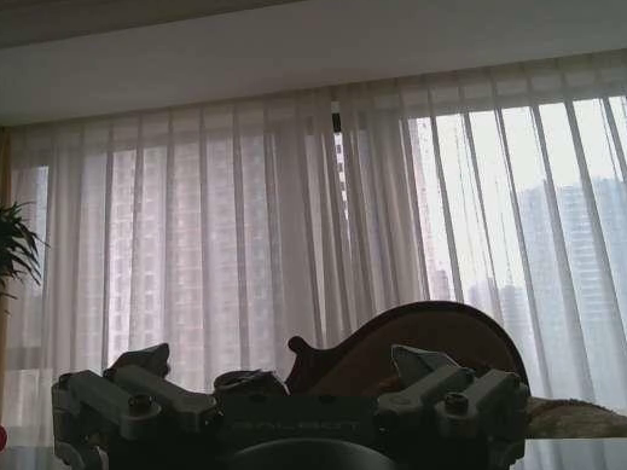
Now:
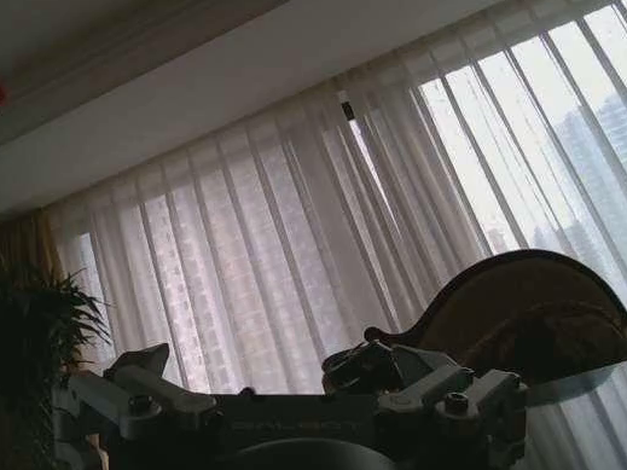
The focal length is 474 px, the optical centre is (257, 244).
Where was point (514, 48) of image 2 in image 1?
[504, 111]
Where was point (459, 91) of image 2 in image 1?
[444, 135]
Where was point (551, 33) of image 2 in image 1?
[541, 107]
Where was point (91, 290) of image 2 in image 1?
[34, 225]
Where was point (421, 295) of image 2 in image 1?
[353, 318]
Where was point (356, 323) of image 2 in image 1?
[286, 324]
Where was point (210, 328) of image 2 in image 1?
[149, 291]
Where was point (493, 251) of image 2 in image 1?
[431, 296]
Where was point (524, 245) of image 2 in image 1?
[460, 299]
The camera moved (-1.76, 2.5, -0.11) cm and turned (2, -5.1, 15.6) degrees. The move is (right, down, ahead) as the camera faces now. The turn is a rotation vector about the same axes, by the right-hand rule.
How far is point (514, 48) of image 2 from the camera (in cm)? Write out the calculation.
Match in image 1: (504, 111)
Lens distortion: small
Without the rotation = (504, 111) rotated by (-2, 5.1, -15.6) degrees = (511, 53)
Disparity in y = 53 − 48 = 5 px, too small to triangulate
Depth ≈ 243.4 cm
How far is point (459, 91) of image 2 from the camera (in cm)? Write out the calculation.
Match in image 1: (444, 135)
Lens distortion: small
Without the rotation = (444, 135) rotated by (-2, 5.1, -15.6) degrees = (456, 95)
Disparity in y = 95 − 91 = 4 px, too small to triangulate
Depth ≈ 248.7 cm
